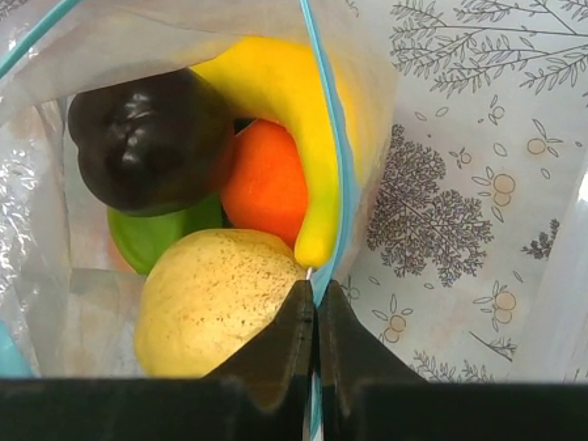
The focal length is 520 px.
Input: In three-dimensional space, how far apart are the spot at <142, 59> and the spot at <538, 181>?
Output: 19.1 centimeters
Input: Report the depth value at the spot at <142, 59>.
Output: 20.1 centimeters
Input: Work out how far the spot at <476, 364> is from the camera's viewpoint.
Output: 26.3 centimeters
Input: Out of the spot at <430, 136> and the spot at <180, 259>, which one is the farther away?
Output: the spot at <430, 136>
Input: Check: the spot at <276, 351> nearer than 20 centimeters to camera?
Output: yes
Input: Please report the distance between the lens and the spot at <444, 279>.
Output: 27.4 centimeters
Input: Compute the depth of the spot at <538, 181> in camera coordinates.
Output: 24.9 centimeters
